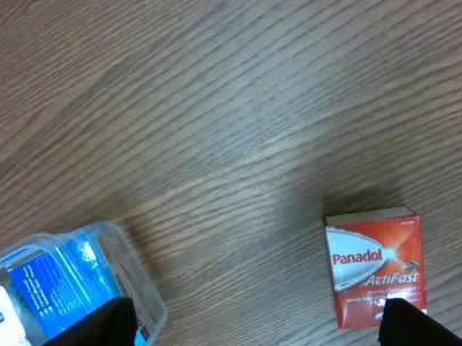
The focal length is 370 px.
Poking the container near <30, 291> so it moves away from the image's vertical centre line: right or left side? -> right
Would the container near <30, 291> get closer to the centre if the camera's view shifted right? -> no
